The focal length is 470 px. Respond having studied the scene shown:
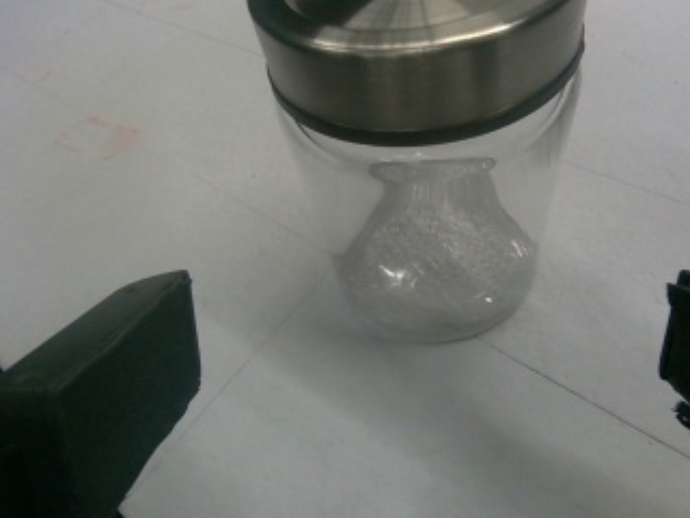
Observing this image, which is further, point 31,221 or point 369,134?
point 31,221

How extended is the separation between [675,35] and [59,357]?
0.993ft

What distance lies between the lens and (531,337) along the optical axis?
0.157 meters

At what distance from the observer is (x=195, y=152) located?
24.7cm

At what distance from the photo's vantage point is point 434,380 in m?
0.156

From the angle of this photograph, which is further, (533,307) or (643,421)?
(533,307)

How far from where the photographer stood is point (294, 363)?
0.169 metres

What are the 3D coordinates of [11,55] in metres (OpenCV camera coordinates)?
(-0.229, -0.141, 0.344)

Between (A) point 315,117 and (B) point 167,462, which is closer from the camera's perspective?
(A) point 315,117

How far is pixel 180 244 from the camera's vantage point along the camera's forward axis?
0.212 metres

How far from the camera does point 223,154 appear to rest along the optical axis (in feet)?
0.796

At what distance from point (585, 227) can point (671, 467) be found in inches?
3.49

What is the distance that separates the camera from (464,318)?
16.4 centimetres

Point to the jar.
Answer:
[425, 203]

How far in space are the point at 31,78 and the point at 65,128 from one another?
0.074 meters

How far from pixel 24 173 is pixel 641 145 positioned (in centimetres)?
30.7

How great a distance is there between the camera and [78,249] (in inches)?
8.72

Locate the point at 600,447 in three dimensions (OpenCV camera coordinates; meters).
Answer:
(0.076, 0.057, 0.133)
